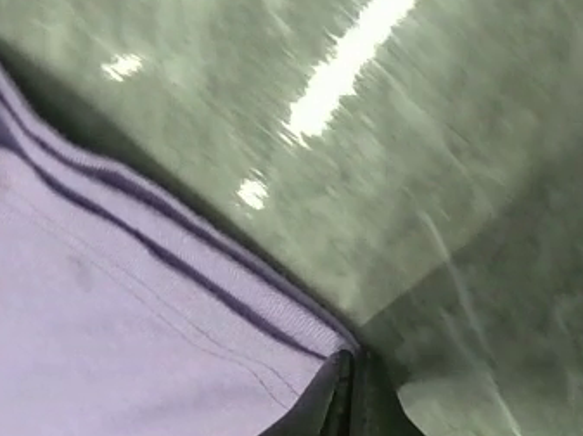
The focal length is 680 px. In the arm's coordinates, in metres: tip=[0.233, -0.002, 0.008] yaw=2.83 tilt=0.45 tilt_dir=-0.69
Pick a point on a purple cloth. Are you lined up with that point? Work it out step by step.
Purple cloth: pixel (33, 322)
Where the gripper would land: (357, 367)
Offset right in the picture ≈ -0.101 m
Offset up in the picture ≈ -0.023 m (as if seen from straight overhead; perspective puts the point's pixel above the landing spot)
Picture right, in the arm's axes = (cos(yaw), sin(yaw)) = (cos(2.83), sin(2.83)) = (-0.952, 0.307)
Picture up, in the arm's axes = (-sin(yaw), cos(yaw)) = (-0.307, -0.952)
Move = offset right × picture right + offset up × picture up = -0.101 × (-0.952, 0.307) + (-0.023) × (-0.307, -0.952) = (0.103, -0.009) m
New position = tip + move = (0.233, -0.002) + (0.103, -0.009) = (0.336, -0.011) m
Distance to move = √(0.103² + (-0.009)²) = 0.103 m
Lined up (within 0.02 m)? 0.103 ≥ 0.02, so no
